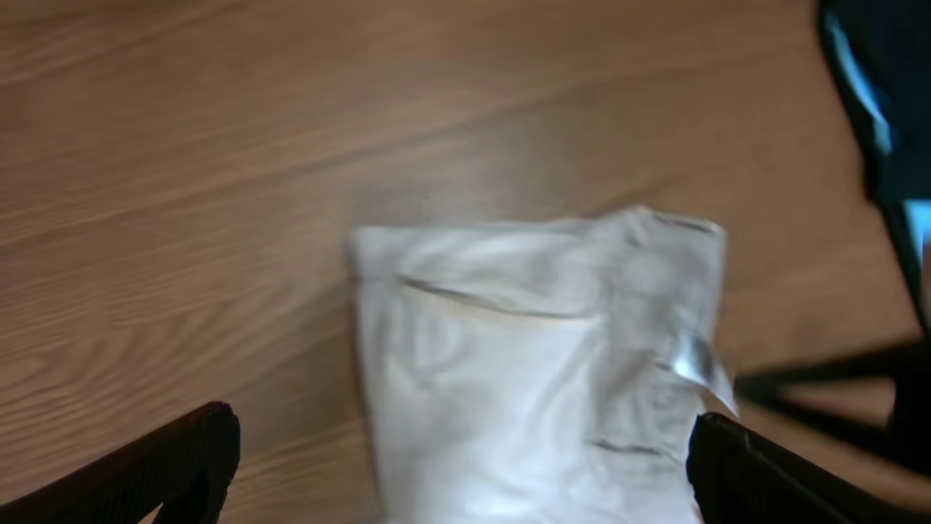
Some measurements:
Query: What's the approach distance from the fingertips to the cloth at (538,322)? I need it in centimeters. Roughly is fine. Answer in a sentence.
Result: Only counting the approach direction, the cloth at (538,322) is forward of the fingertip plane by 22cm.
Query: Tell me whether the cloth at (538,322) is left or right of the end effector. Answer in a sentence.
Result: With the gripper as reference, the cloth at (538,322) sits to the right.
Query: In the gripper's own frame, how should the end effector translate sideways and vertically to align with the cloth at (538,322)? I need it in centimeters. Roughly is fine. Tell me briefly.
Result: Go 5cm to the right and 11cm down.
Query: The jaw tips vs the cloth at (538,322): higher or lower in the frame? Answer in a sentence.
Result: In the frame, the jaw tips appear lower than the cloth at (538,322).
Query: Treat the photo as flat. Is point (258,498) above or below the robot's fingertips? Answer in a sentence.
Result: Point (258,498) appears below the robot's fingertips in the photo.
